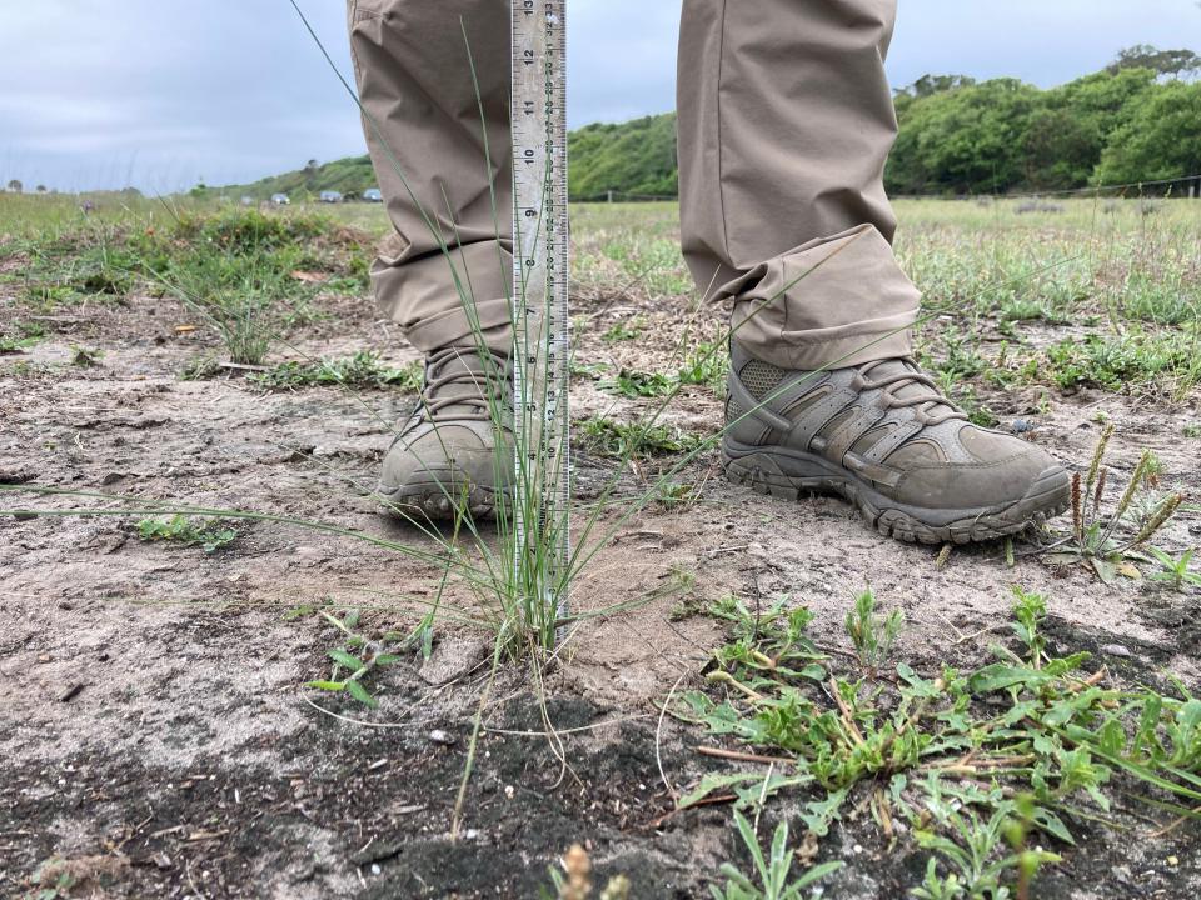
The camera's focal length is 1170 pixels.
the point at column 873, row 655 distance to camera: 0.634 m
the boot laces @ column 910, row 390 depth estimate: 0.801 m
the point at column 273, row 754 vs the point at column 796, row 418 nearer: the point at column 273, row 754
line length the hiking boot @ column 885, row 451 to the boot sole @ column 887, row 511: 0.040 m
closer: the hiking boot @ column 885, row 451 or the point at column 713, row 723: the point at column 713, row 723
the boot sole @ column 887, row 511 z distance from camera: 0.782 m
